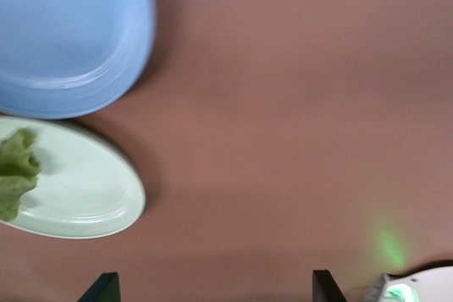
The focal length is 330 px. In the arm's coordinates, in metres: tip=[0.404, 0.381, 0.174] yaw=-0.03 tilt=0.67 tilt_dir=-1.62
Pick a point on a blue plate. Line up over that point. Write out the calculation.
Blue plate: pixel (50, 28)
Going straight down, the gripper lands at: (225, 84)
Error right in the image ≈ -0.129 m
Error up in the image ≈ 0.055 m
Image right, in the arm's axes = (cos(yaw), sin(yaw)) = (cos(-0.03), sin(-0.03)) = (1.000, -0.030)
Image up, in the arm's axes = (-sin(yaw), cos(yaw)) = (0.030, 1.000)
Move = error right × image right + error up × image up = -0.129 × (1.000, -0.030) + 0.055 × (0.030, 1.000) = (-0.127, 0.059) m
Goal = tip + move = (0.404, 0.381) + (-0.127, 0.059) = (0.277, 0.440) m
Length of the move = √((-0.127)² + 0.059²) = 0.140 m
Lined up to begin with (within 0.02 m)? 0.140 ≥ 0.02, so no
